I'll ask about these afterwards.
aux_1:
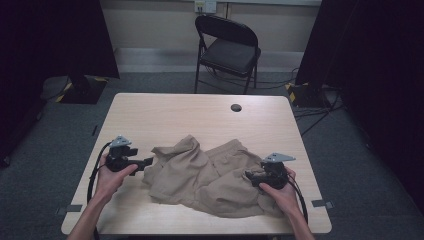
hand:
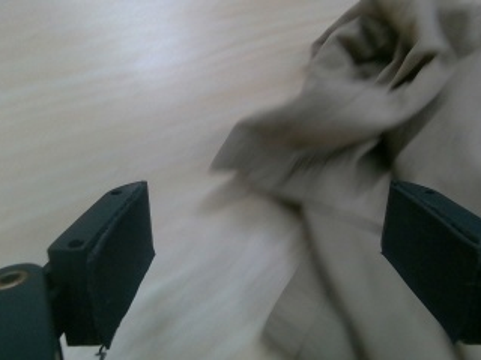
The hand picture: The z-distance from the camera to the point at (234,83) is 23 centimeters.
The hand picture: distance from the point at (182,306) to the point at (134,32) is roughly 20 centimeters
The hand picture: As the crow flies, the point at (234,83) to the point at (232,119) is 3 centimeters.
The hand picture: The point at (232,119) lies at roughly 21 centimeters from the camera.
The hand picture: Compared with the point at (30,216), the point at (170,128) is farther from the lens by 4 centimeters.
